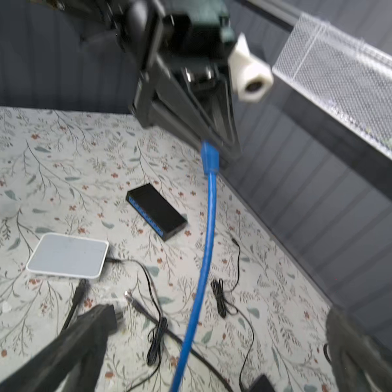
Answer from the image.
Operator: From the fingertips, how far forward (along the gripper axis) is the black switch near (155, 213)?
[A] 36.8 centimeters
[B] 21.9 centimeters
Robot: A
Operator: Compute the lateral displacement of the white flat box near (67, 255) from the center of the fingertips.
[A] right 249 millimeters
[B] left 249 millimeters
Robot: B
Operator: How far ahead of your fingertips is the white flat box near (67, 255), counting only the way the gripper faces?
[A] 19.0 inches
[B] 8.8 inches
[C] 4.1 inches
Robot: B
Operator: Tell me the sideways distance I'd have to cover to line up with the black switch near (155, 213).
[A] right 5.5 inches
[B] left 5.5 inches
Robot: B
